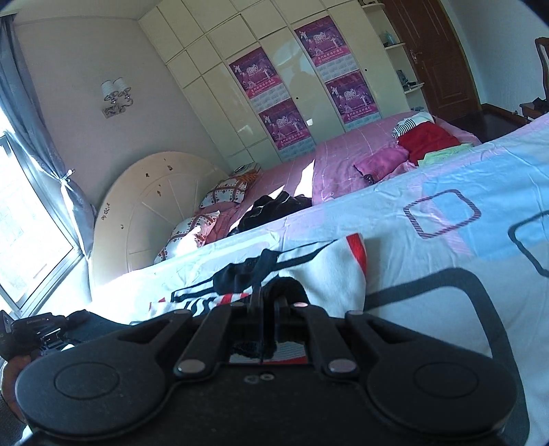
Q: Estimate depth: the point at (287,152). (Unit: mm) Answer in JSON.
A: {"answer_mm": 2722}
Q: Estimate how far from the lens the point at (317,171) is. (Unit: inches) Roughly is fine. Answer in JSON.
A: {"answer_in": 62}
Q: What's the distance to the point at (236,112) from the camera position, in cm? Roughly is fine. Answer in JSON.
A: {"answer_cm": 254}
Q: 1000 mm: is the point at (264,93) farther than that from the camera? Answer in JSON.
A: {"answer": true}
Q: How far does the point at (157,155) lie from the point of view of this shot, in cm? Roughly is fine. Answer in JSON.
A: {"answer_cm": 186}
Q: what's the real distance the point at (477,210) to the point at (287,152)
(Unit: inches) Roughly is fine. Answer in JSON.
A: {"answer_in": 101}
